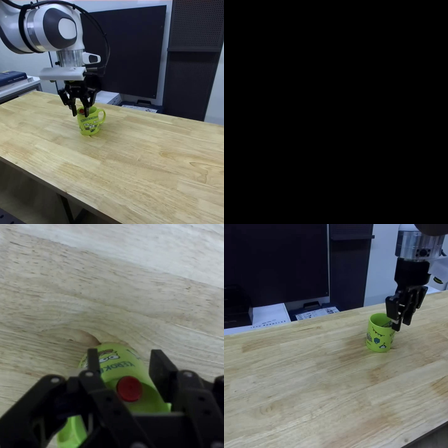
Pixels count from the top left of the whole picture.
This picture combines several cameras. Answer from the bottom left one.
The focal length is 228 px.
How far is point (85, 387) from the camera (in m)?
0.114
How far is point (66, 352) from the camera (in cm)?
27.6
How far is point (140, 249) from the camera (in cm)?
24.3
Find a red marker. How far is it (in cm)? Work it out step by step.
Location: (130, 389)
Endpoints: (129, 375), (129, 402)
Size in pixels = 402 − 375 = 27 px
Real size ≈ 1.8 cm
Distance from the camera = focal length × real size / size in pixels = 228 × 1.8 / 27 = 15.2 cm
